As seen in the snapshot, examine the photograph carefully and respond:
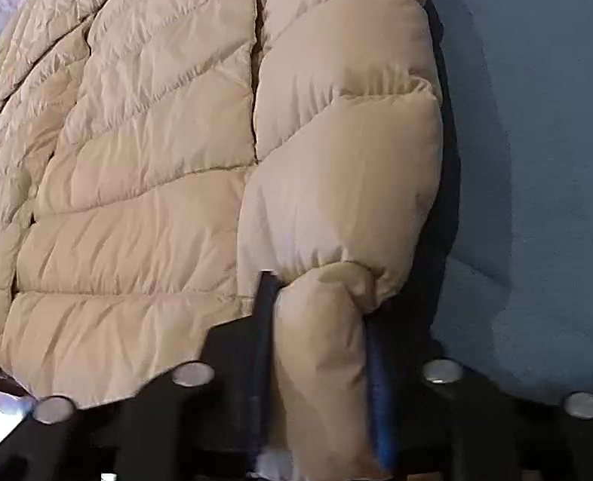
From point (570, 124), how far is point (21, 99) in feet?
1.45

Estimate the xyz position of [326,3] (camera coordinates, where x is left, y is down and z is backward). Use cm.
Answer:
(-0.9, -7.8, -13.9)

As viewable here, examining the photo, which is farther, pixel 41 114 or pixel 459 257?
pixel 41 114

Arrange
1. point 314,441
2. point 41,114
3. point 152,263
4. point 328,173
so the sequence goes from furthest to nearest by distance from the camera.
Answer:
point 41,114 → point 152,263 → point 328,173 → point 314,441

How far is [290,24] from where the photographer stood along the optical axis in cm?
15.3

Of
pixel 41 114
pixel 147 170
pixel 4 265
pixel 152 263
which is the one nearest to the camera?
pixel 152 263

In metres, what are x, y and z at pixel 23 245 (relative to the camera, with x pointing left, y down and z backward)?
(0.162, 0.008, -0.243)

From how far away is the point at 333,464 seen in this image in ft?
0.29

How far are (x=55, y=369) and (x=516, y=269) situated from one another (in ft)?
0.57

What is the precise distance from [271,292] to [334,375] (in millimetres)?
27

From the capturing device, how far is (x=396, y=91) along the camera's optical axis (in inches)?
4.36

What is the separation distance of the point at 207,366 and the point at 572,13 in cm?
14.1

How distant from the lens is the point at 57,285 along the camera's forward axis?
0.20 meters

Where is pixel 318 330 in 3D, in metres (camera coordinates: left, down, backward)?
(-0.004, 0.018, -0.091)

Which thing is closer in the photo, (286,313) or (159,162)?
(286,313)

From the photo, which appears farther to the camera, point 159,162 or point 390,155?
point 159,162

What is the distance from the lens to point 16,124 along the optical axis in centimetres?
33.8

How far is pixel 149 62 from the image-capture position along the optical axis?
219mm

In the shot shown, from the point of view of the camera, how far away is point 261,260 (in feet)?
0.42

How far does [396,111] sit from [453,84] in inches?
1.67

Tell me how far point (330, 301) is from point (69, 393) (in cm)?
12.8

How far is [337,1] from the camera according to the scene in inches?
5.28

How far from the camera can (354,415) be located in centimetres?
8.8
